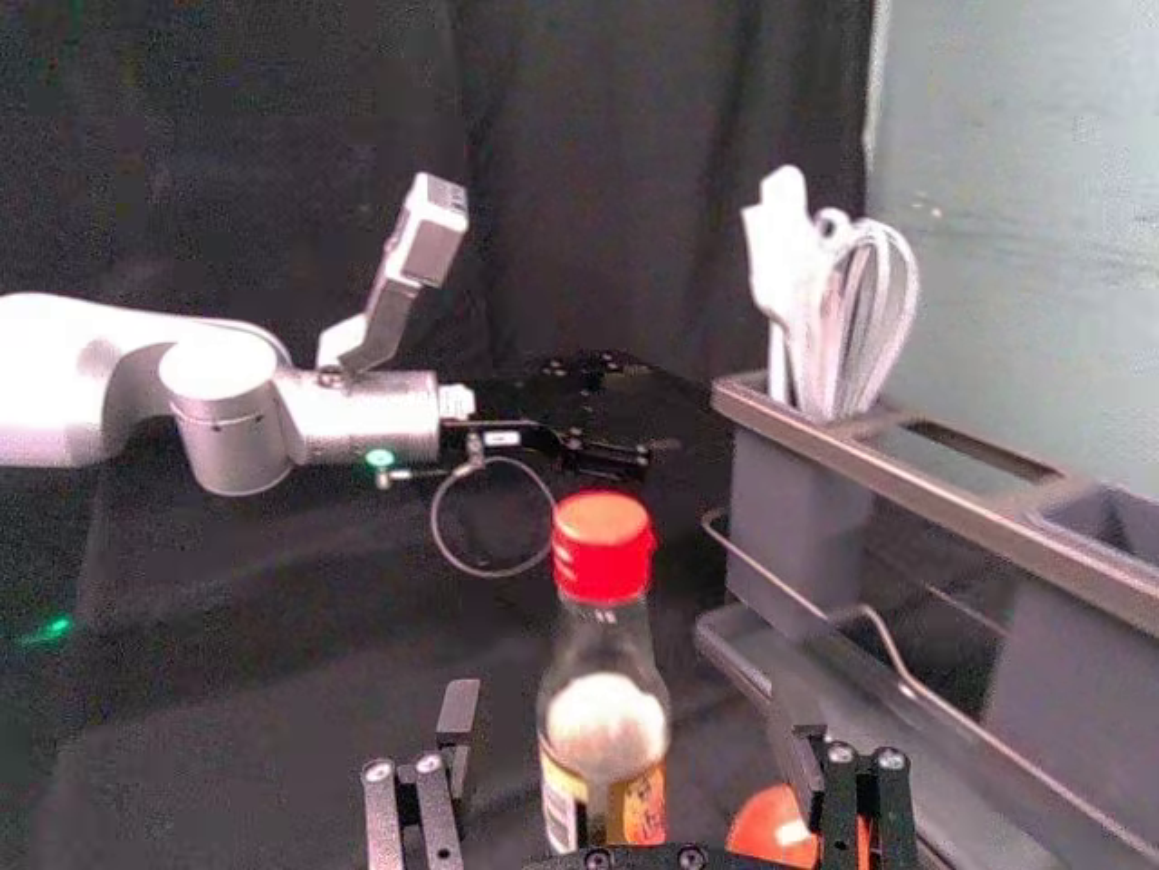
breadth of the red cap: 3 centimetres
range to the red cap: 21 centimetres
